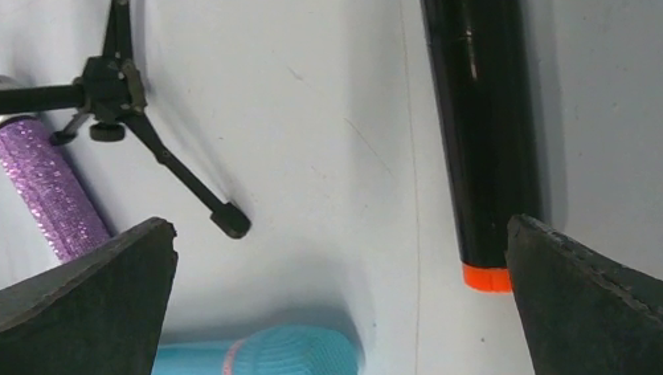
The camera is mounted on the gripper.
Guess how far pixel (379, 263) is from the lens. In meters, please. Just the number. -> 0.281
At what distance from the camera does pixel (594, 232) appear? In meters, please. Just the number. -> 0.213
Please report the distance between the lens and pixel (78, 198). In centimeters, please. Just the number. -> 42.9
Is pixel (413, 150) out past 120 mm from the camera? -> yes
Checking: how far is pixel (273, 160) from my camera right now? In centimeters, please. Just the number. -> 31.3
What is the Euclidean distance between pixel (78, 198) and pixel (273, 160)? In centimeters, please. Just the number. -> 19.6
